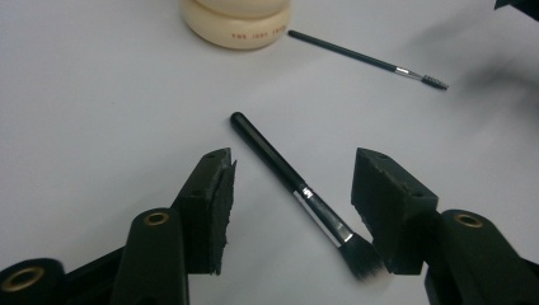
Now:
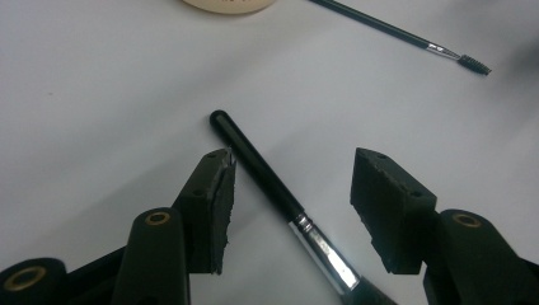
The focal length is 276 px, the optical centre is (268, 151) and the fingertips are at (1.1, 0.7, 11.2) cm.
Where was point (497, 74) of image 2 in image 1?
[455, 89]
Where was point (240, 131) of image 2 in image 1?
[255, 128]
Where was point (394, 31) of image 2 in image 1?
[369, 60]
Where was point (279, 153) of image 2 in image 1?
[286, 146]
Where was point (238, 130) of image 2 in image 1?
[253, 127]
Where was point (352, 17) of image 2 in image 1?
[336, 51]
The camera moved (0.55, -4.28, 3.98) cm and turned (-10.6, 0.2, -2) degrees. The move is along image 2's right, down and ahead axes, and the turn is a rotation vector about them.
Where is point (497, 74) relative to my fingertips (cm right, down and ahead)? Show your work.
In image 1: (455, 89)
Lens distortion: small
Without the rotation = (455, 89) rotated by (10.6, -0.2, 2) degrees = (468, 40)
Disparity in y = 40 - 74 = -34 px
Pixels from centre = 40 - 151 = -111 px
Depth = (focal length · move down - pixels from centre · move ahead) / disparity = (276 · (-4.28) - (-111) · 3.98) / (-34) = (-1181.28 - (-441.78)) / (-34) = -739.5 / (-34) = 21.8 cm
Right of the camera ≈ 18.4 cm
Down from the camera ≈ -6.2 cm
From the fingertips = (right, down, depth) - fingertips = (18.4, -6.2, 21.8) - (1.1, 0.7, 11.2) = (17.3, -6.9, 10.6) cm
If I closed now, would that point be between the fingertips? no
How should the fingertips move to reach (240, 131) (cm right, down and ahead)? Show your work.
In image 1: (255, 128)
Lens distortion: small
Without the rotation = (255, 128) rotated by (10.6, -0.2, 2) degrees = (255, 75)
Disparity in y = 75 - 131 = -56 px
Pixels from centre = 75 - 151 = -76 px
Depth = (focal length · move down - pixels from centre · move ahead) / disparity = (276 · (-4.28) - (-76) · 3.98) / (-56) = (-1181.28 - (-302.48)) / (-56) = -878.8 / (-56) = 15.7 cm
Right of the camera = (x - centre x) · depth / focal length = (240 - 268) · 15.7 / 276 = -1.6 cm
Down from the camera = (y - centre y) · depth / focal length = (131 - 151) · 15.7 / 276 = -1.1 cm
From the fingertips = (right, down, depth) - fingertips = (-1.6, -1.1, 15.7) - (1.1, 0.7, 11.2) = (-2.7, -1.8, 4.5) cm
If I closed now, would that point be between the fingertips? no
